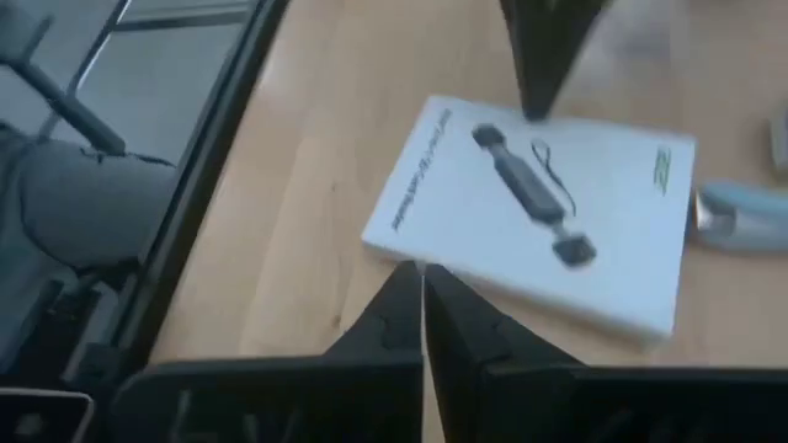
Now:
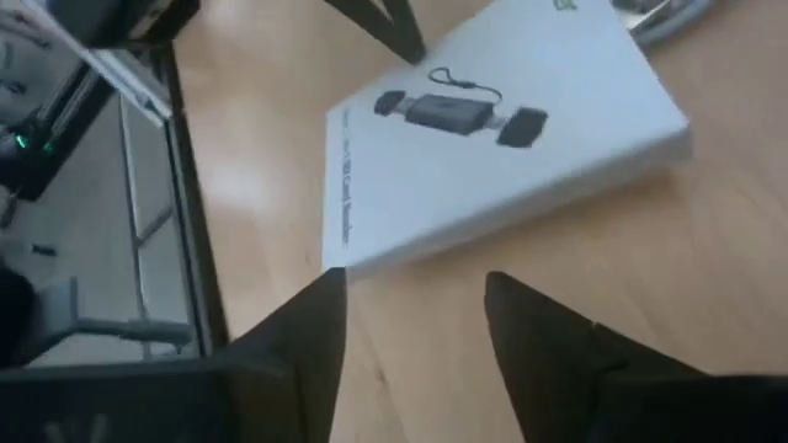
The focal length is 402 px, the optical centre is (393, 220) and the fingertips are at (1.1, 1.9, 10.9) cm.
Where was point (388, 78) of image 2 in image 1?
[498, 113]
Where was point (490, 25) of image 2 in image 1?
[603, 137]
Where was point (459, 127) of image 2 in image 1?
[532, 208]
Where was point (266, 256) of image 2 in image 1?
[292, 163]
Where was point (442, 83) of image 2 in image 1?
[539, 160]
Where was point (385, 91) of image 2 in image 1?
[490, 124]
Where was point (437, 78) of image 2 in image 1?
[538, 152]
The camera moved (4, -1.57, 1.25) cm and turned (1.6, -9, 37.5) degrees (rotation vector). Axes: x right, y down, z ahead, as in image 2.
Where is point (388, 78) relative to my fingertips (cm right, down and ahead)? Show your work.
In image 1: (498, 113)
Lens distortion: small
Corrected for the turn = (498, 113) rotated by (-1.6, 9, -37.5) degrees = (475, 57)
Parallax in x = 475 − 388 = 87 px
Pixels from centre = 475 − 393 = 82 px
Depth = (focal length × move right − pixels from centre × move ahead) ÷ parallax = (402 × 4 − 82 × 1.25) ÷ 87 = (1608 − 102.5) ÷ 87 = 1505.5 ÷ 87 = 17.3 cm
Right of the camera = (x − centre x) × depth ÷ focal length = (388 − 393) × 17.3 ÷ 402 = -0.2 cm
Down from the camera = (y − centre y) × depth ÷ focal length = (78 − 220) × 17.3 ÷ 402 = -6.1 cm
Offset = (right, down, depth) − fingertips = (-0.2, -6.1, 17.3) − (1.1, 1.9, 10.9) = (-1.3, -8.0, 6.4) cm
Would closing now pinch that exact spot? no
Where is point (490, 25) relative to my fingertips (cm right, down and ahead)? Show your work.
In image 1: (603, 137)
Lens distortion: small
Corrected for the turn = (603, 137) rotated by (-1.6, 9, -37.5) degrees = (582, 2)
Parallax in x = 582 − 490 = 92 px
Pixels from centre = 582 − 393 = 189 px
Depth = (focal length × move right − pixels from centre × move ahead) ÷ parallax = (402 × 4 − 189 × 1.25) ÷ 92 = (1608 − 236.25) ÷ 92 = 1371.75 ÷ 92 = 14.9 cm
Right of the camera = (x − centre x) × depth ÷ focal length = (490 − 393) × 14.9 ÷ 402 = 3.6 cm
Down from the camera = (y − centre y) × depth ÷ focal length = (25 − 220) × 14.9 ÷ 402 = -7.2 cm
Offset = (right, down, depth) − fingertips = (3.6, -7.2, 14.9) − (1.1, 1.9, 10.9) = (2.5, -9.1, 4.0) cm
Would closing now pinch that exact spot? no
